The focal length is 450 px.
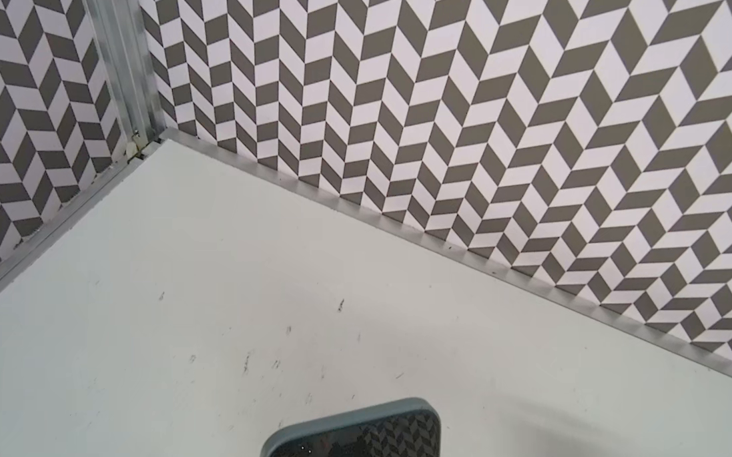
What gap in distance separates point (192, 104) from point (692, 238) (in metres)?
0.503

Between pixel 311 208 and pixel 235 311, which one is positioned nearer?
pixel 235 311

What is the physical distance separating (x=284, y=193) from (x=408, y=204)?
0.129m

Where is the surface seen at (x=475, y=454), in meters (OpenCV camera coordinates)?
(0.085, 0.165, 0.327)

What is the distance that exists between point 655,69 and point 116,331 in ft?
1.443

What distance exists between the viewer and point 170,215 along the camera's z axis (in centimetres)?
42.6

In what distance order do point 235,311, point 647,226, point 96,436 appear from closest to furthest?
point 96,436, point 235,311, point 647,226

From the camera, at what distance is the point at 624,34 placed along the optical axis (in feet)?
1.080

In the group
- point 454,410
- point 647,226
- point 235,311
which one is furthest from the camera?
point 647,226

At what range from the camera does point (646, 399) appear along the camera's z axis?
0.387 metres

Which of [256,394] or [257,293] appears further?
[257,293]

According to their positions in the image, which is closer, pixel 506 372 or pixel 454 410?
pixel 454 410

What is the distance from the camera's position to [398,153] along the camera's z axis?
449 millimetres

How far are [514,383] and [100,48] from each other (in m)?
0.489

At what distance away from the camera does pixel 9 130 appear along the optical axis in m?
0.402

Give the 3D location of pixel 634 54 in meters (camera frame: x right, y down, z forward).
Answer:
(0.190, -0.113, 0.334)

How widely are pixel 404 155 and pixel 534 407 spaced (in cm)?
24.5

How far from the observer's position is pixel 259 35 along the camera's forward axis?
0.430 meters

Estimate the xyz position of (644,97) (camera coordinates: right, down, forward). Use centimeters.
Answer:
(20.7, -8.9, 34.6)

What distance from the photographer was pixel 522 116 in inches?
15.20

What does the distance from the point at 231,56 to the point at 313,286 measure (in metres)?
0.222

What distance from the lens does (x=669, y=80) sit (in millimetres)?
334

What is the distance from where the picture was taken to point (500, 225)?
454mm
